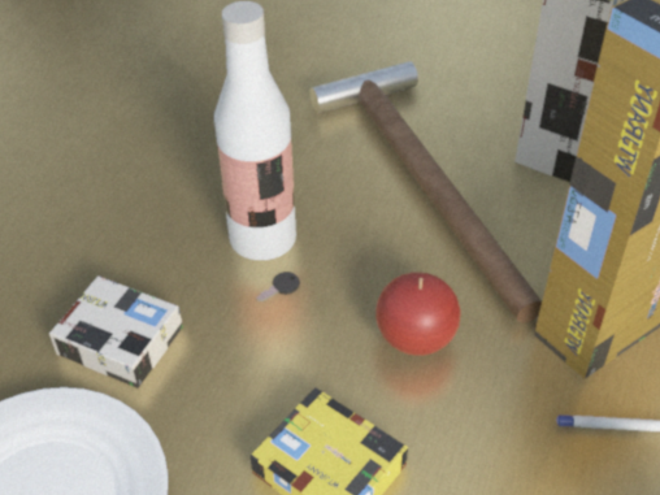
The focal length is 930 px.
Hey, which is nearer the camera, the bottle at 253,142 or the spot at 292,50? The bottle at 253,142.
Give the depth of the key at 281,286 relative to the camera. 78.8 centimetres.
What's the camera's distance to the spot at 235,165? 73.9 centimetres.
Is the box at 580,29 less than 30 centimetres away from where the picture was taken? No.
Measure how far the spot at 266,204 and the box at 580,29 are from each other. 29.3 centimetres.
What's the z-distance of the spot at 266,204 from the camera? 76.7 centimetres.
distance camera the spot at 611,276 64.3 centimetres.
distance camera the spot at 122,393 71.8 centimetres.
